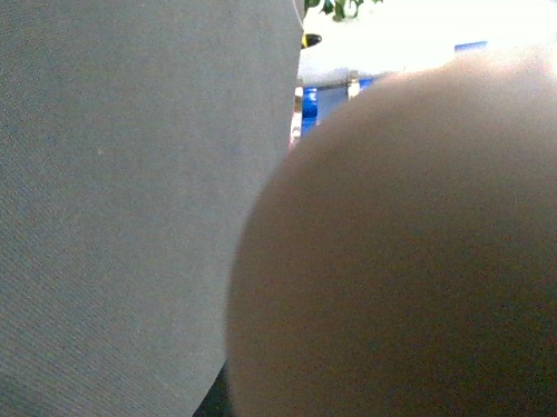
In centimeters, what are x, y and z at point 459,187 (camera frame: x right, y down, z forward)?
(2.5, -0.3, 6.4)

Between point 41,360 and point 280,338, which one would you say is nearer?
point 280,338

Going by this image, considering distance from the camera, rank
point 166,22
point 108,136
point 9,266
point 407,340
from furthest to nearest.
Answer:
1. point 166,22
2. point 108,136
3. point 9,266
4. point 407,340

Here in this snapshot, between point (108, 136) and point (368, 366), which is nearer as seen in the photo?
point (368, 366)

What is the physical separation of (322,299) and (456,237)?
21mm

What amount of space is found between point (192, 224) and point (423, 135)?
373 mm

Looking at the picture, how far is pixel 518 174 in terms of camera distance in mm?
62

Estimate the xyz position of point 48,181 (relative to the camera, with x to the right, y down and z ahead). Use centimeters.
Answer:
(-12.3, -1.4, 23.5)

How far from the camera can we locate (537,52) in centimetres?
7.2

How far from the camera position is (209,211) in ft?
1.570

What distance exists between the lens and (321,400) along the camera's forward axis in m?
0.069

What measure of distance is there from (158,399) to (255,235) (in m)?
0.294

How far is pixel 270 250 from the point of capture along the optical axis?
0.079 m

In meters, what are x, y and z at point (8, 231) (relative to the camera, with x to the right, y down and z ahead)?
(-0.127, 0.011, 0.206)

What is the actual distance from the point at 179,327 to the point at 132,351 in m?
0.077

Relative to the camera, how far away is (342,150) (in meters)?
0.078

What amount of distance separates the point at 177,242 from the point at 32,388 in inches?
7.42

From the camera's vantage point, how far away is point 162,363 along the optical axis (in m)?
0.338

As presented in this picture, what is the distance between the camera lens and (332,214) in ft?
0.235

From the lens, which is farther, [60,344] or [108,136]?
[108,136]

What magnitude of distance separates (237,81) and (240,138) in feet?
0.283

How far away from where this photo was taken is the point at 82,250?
258 millimetres

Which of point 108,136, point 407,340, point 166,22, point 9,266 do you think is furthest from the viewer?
point 166,22
